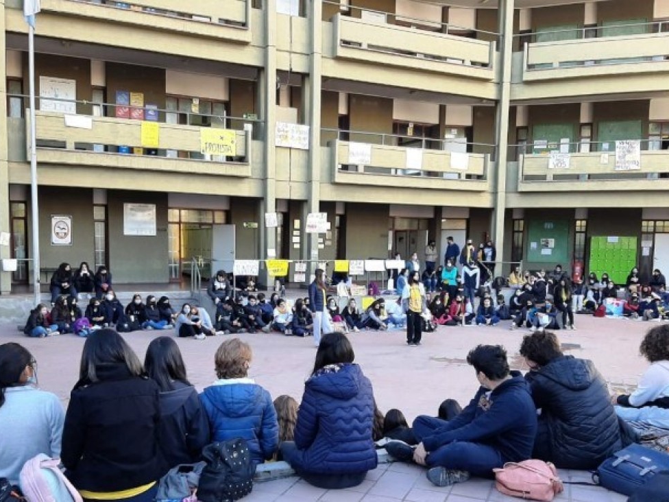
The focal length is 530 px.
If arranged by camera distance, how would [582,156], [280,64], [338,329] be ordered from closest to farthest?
[338,329], [280,64], [582,156]

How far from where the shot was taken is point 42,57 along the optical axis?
54.2ft

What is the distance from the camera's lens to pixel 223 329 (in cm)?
1398

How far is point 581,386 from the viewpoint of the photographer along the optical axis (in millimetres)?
4187

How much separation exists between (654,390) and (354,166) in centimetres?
1589

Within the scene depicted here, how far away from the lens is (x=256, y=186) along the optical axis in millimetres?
17556

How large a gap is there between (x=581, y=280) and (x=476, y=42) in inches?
392

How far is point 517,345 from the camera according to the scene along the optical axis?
12647mm

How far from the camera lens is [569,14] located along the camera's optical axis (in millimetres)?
22532

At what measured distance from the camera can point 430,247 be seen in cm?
2189

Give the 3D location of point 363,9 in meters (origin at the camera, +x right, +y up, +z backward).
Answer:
(1.09, 9.04, -19.77)

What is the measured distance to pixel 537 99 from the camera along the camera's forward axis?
21.1 m

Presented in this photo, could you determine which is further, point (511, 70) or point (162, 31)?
point (511, 70)

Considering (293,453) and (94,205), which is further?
(94,205)

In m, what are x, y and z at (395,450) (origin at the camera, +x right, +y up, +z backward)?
(0.55, -1.79, -4.74)

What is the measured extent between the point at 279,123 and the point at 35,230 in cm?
817

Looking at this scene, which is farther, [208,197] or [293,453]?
[208,197]

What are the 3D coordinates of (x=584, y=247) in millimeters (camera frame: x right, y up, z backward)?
(10866, 135, -23231)

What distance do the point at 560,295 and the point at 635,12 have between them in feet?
47.0

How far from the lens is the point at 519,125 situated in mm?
23939

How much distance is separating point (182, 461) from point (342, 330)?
417 inches

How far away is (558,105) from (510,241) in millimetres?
6245

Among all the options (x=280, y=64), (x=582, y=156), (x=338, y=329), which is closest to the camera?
(x=338, y=329)
